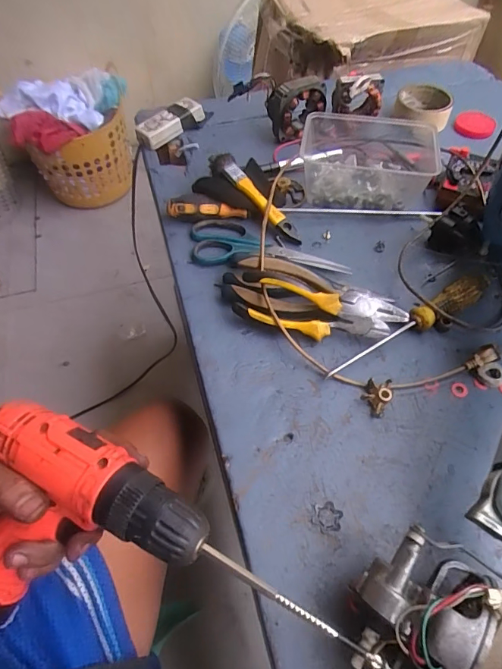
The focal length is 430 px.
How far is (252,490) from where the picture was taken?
0.377 m

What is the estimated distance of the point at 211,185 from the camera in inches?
22.37

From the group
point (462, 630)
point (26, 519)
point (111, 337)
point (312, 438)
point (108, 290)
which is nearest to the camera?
point (462, 630)

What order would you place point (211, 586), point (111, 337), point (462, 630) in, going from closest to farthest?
1. point (462, 630)
2. point (211, 586)
3. point (111, 337)

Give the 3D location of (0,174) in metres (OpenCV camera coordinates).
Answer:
(-0.896, -0.573, 1.551)

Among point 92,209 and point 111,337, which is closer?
point 111,337

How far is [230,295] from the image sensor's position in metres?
0.483

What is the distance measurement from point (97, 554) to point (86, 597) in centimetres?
3.8

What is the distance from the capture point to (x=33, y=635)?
397mm

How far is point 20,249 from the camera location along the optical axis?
1.608m

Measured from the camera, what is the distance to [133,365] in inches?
47.89

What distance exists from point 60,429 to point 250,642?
2.544 ft

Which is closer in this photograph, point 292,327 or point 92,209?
point 292,327

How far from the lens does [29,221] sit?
1.648 metres

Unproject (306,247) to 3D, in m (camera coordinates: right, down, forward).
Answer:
(0.071, -0.110, 0.551)

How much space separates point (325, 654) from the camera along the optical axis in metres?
0.313

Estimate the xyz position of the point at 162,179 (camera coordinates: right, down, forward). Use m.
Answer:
(-0.134, -0.235, 0.658)

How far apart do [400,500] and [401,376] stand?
124 mm

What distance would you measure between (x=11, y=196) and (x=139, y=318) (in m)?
0.823

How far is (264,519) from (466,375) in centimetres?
24.7

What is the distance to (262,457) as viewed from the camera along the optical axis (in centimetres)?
39.5

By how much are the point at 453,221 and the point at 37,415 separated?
48.6 centimetres

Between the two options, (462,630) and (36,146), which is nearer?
(462,630)
